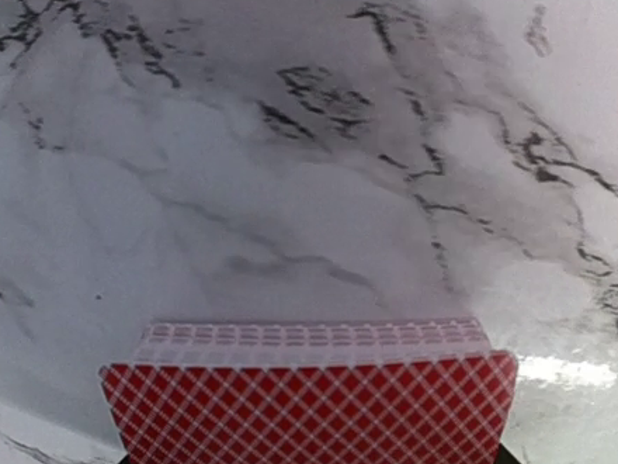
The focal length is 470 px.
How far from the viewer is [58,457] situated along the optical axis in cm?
10.1

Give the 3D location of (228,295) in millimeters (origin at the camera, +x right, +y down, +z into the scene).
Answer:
(-14, 11, 81)

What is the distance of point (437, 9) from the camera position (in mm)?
63

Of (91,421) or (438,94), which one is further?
(91,421)

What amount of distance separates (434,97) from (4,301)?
90 mm

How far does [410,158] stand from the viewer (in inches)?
2.81

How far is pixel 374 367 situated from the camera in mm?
62

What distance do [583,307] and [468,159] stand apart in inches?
1.58

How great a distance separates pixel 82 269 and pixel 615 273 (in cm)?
10.1

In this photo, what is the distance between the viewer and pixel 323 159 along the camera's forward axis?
72 millimetres

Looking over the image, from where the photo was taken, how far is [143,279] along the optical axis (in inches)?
3.16

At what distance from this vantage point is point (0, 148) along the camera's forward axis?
7.1 centimetres

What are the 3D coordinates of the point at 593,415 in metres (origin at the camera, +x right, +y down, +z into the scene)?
(0.067, 0.044, 0.093)

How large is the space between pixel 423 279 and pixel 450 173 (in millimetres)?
19

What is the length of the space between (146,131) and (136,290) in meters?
0.03

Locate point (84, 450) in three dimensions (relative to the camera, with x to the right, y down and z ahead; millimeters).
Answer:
(-55, 54, 99)

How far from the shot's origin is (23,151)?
72mm

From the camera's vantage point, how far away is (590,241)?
0.250ft

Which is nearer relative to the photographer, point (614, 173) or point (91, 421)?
point (614, 173)

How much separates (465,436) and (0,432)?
0.368ft

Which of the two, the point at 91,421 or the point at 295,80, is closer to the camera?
the point at 295,80
